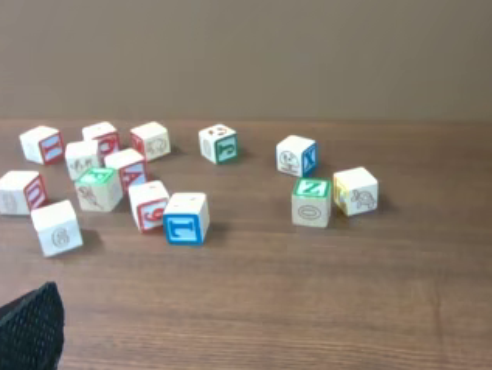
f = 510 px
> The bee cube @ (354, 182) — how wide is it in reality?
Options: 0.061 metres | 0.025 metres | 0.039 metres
0.039 metres
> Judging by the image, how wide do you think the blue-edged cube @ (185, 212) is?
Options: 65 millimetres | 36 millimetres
36 millimetres
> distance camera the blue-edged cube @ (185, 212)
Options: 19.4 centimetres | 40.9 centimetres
40.9 centimetres
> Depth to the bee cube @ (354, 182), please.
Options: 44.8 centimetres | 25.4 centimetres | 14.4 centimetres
44.8 centimetres
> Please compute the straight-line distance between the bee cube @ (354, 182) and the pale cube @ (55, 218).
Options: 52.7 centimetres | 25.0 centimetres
25.0 centimetres
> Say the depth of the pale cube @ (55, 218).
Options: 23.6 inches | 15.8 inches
15.8 inches
